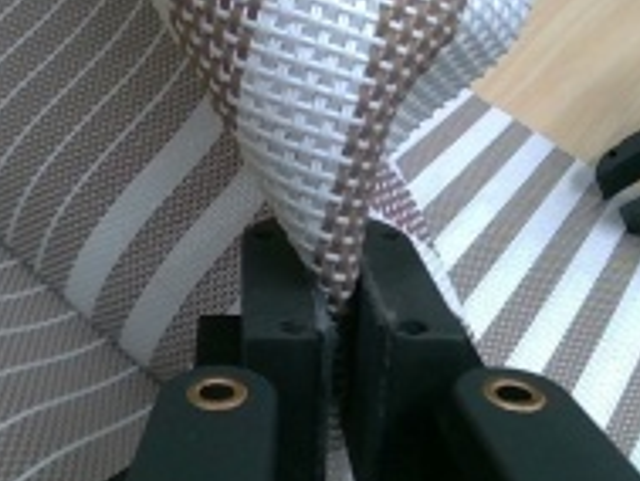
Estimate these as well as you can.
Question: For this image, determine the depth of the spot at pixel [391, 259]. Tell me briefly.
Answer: The depth of the spot at pixel [391, 259] is 0.104m.

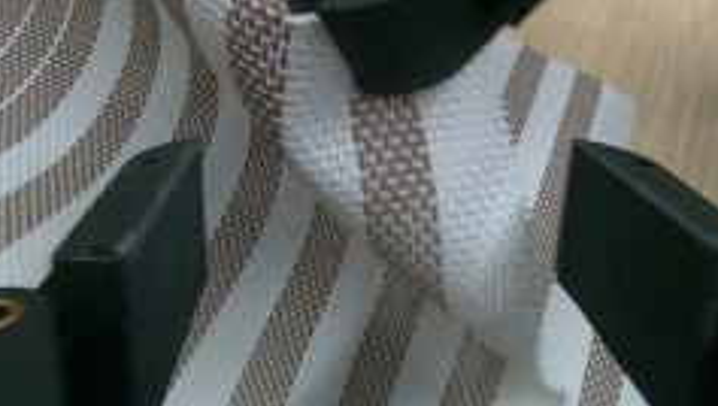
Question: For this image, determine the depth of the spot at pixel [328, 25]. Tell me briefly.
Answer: The depth of the spot at pixel [328, 25] is 0.086m.

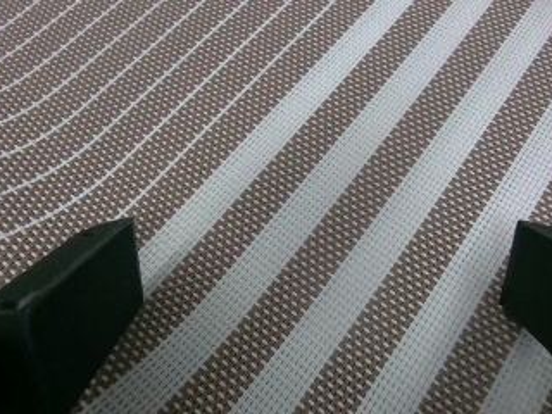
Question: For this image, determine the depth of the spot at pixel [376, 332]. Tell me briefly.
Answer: The depth of the spot at pixel [376, 332] is 0.099m.

